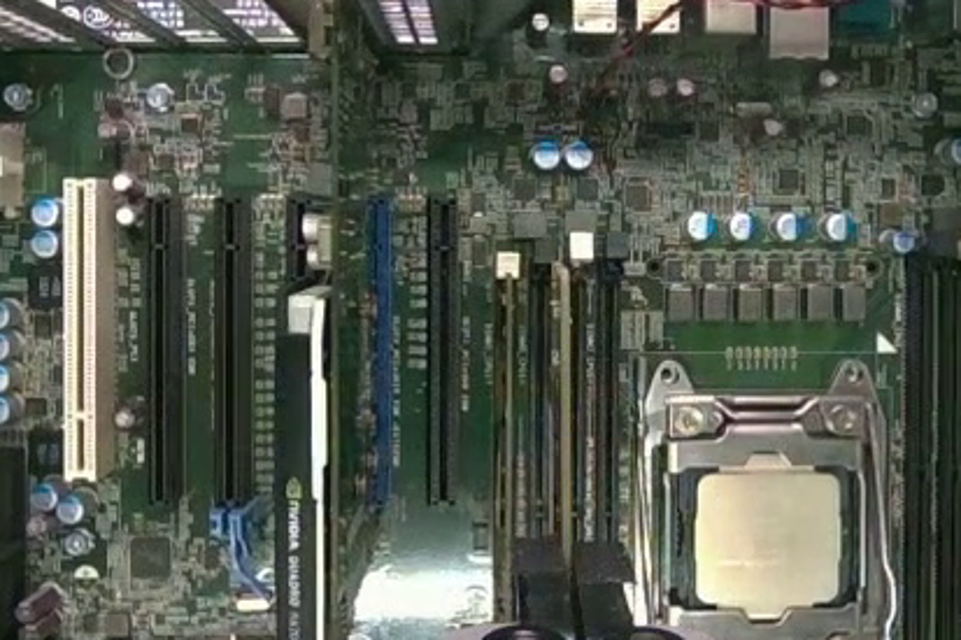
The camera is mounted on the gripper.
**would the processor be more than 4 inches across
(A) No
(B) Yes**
(A) No

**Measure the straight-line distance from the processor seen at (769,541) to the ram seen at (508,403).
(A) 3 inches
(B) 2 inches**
(A) 3 inches

